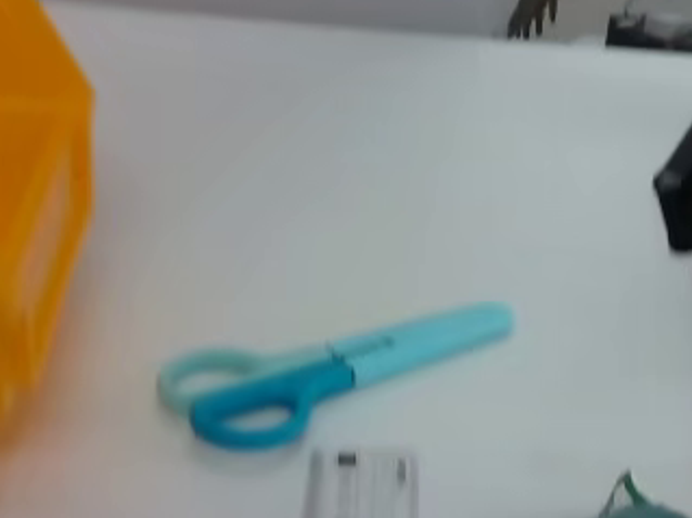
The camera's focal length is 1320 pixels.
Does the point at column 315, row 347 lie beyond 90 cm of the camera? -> No.
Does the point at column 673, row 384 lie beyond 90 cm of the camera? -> No.
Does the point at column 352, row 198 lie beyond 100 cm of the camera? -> No.
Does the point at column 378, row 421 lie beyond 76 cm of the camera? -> No.
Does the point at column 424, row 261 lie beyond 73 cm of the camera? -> No.
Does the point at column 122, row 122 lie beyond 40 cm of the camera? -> Yes.
